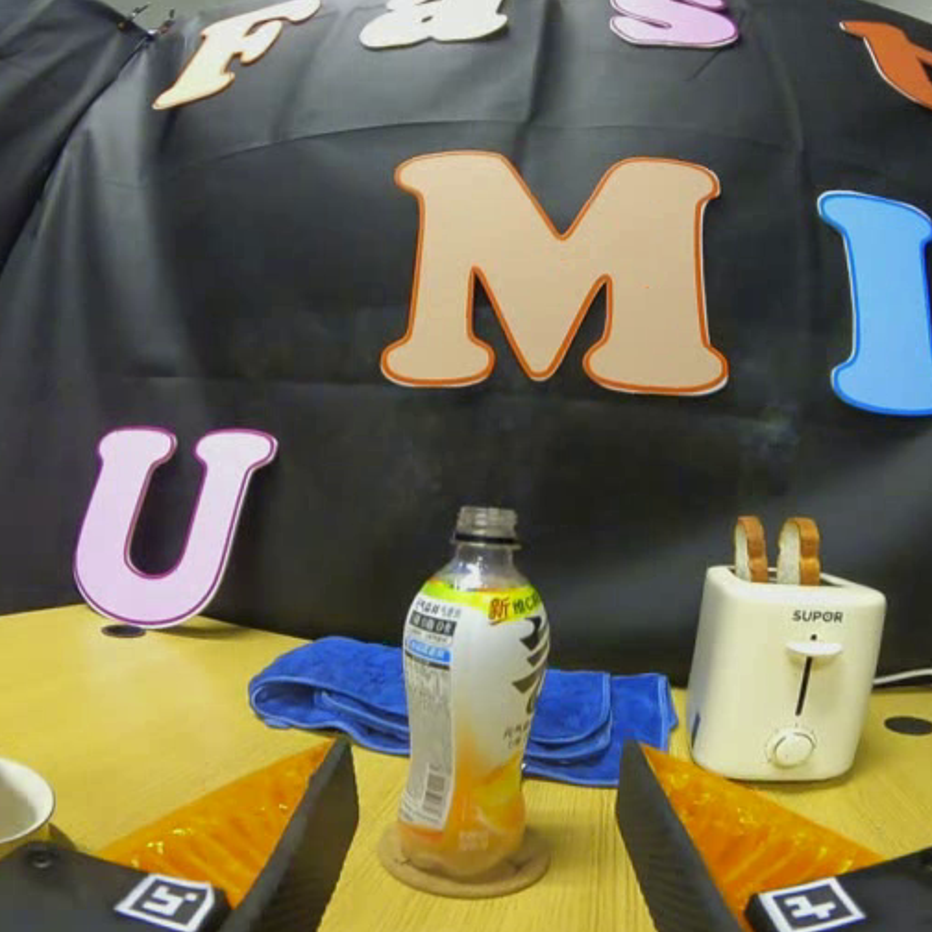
For the white toaster, the stationary target, which direction must the round brown coaster near (529, 862) be moved horizontally in the image?
Right.
From the camera's view, compared with the blue towel near (331, 686), is the round brown coaster near (529, 862) right or left?
Right.
With the bottle as the reference, is the white toaster to its left or right in the image?
Right.
Is the bottle too broad to fit between fingers with a 4 centimeters opening?
Yes.
The bottle is staying where it is; to get the blue towel near (331, 686) there, must it go farther from the camera or closer to it?
Closer.
